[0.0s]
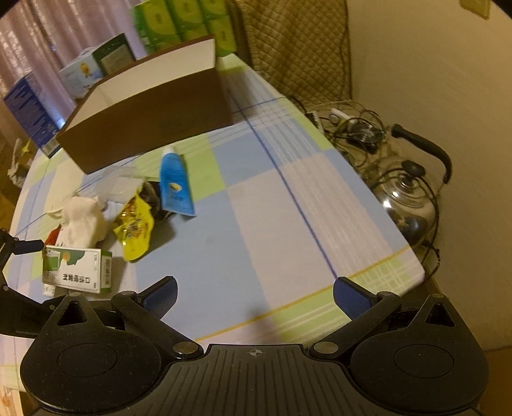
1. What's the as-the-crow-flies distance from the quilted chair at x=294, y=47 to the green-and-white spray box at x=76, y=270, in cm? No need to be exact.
88
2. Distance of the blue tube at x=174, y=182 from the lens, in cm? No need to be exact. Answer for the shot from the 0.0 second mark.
32
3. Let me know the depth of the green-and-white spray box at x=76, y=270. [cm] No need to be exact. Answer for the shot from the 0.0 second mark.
24
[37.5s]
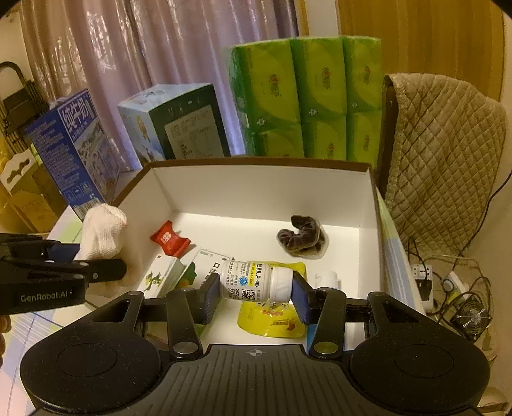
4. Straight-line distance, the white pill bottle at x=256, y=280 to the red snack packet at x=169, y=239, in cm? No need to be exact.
26
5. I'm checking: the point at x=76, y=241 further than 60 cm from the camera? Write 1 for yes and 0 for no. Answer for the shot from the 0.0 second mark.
0
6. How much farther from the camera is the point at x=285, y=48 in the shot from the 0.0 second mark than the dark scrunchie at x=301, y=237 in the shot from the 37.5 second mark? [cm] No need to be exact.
35
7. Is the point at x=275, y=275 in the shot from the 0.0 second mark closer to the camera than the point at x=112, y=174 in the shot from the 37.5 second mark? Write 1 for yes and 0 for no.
1
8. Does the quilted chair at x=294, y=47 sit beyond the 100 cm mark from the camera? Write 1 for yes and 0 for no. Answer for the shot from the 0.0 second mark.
0
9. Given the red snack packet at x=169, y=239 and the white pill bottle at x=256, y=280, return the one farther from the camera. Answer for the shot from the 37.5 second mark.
red snack packet
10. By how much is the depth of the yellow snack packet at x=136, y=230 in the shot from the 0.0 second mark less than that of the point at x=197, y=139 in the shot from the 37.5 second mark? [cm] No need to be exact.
10
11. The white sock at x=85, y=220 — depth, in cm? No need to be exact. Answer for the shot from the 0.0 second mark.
27
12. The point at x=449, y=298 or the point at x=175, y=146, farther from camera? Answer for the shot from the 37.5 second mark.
point at x=449, y=298
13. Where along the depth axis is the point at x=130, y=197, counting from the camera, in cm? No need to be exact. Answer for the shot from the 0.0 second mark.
35
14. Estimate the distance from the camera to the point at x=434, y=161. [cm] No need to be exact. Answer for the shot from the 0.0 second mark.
55
